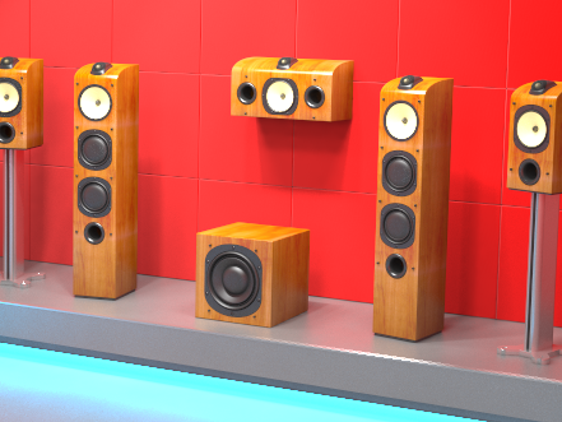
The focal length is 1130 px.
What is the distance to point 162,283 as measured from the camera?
18.0ft

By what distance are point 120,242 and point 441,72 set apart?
1612 millimetres

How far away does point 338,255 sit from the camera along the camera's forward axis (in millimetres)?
5169

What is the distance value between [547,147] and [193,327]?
162 cm

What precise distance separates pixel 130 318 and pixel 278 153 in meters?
1.03

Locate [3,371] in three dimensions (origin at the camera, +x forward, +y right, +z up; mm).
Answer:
(4902, -1159, -671)

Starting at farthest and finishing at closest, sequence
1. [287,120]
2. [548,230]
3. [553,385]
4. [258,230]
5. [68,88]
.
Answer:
[68,88]
[287,120]
[258,230]
[548,230]
[553,385]

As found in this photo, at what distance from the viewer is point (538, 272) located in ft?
13.9

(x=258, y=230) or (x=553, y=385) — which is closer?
(x=553, y=385)

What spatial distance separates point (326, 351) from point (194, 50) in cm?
176

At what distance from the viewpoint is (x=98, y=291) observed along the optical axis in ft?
16.8

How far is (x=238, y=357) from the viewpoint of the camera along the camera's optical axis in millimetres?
4546

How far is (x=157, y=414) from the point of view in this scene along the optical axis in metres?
4.36

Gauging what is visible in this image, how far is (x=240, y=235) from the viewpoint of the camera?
4.75 m

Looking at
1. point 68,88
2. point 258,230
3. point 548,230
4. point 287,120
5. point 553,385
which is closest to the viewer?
point 553,385

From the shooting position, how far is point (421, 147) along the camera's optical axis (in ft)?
14.2

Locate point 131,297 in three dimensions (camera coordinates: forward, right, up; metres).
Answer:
(5.18, -0.66, -0.39)

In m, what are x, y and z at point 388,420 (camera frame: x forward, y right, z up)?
(4.31, 0.41, -0.79)

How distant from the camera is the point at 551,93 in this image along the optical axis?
4.07 meters

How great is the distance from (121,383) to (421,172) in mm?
1520

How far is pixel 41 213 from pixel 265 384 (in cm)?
180

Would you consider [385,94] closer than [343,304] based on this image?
Yes

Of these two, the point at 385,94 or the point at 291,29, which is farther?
the point at 291,29
